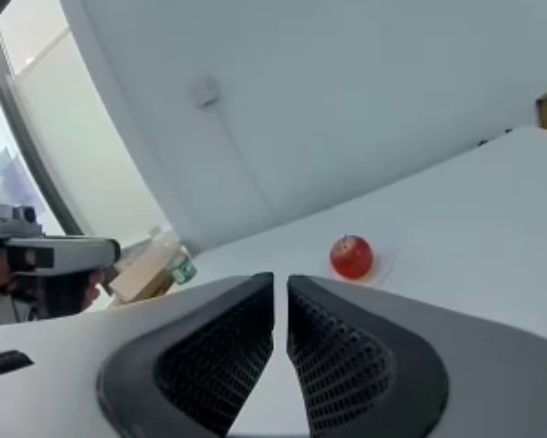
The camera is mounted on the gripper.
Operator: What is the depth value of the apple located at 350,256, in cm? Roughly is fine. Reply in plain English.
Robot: The distance between the lens and the apple located at 350,256 is 49 cm.
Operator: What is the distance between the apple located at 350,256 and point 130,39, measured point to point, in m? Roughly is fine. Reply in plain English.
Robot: Going straight from the apple located at 350,256 to point 130,39 covers 0.93 m.
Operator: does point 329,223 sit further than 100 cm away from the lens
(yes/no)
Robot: No
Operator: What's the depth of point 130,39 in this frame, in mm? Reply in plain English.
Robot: Looking through the camera, point 130,39 is about 732 mm away.
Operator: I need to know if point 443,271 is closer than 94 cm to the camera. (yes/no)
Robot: Yes
